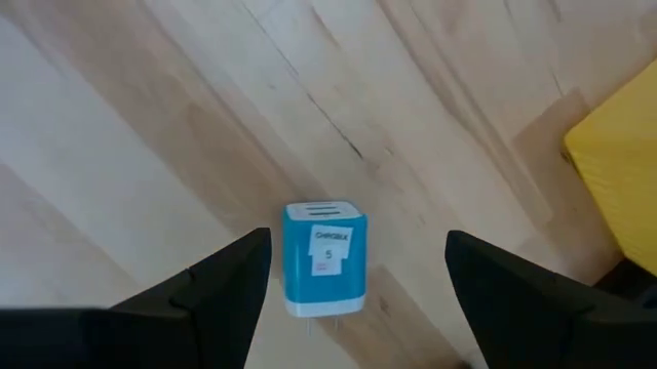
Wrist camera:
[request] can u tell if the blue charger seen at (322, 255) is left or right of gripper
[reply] left
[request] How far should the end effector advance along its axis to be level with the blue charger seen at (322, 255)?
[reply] 0.4 in
